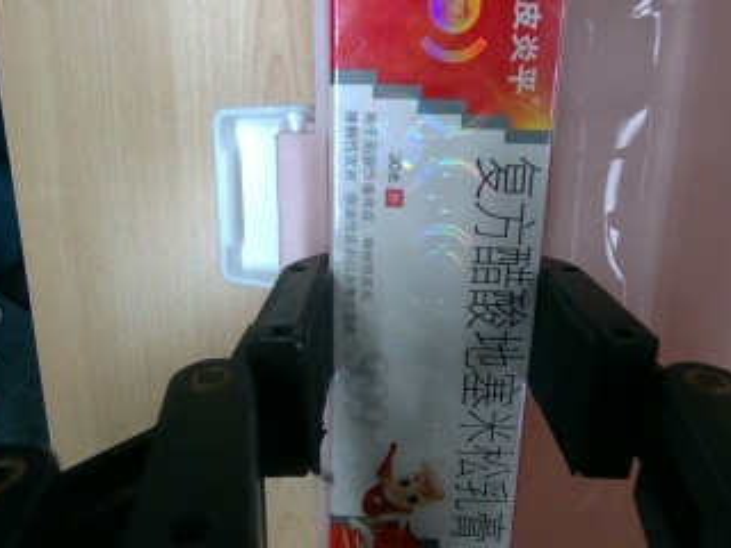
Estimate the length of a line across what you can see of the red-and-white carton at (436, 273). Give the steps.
Actual size ≈ 3.9 cm
Edges: (331, 269), (537, 277)
Apparent size = √((537 - 331)² + (277 - 269)²) = 206 px
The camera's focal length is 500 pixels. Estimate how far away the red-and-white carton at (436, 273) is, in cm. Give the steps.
Depth = focal length · actual size / apparent size = 500 · 3.9 / 206 = 9.5 cm
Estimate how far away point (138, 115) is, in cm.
22.4
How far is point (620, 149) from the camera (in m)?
0.229
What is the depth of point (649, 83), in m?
0.221
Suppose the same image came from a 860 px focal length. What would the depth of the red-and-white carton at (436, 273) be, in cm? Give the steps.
Depth = focal length · actual size / apparent size = 860 · 3.9 / 206 = 16.3 cm
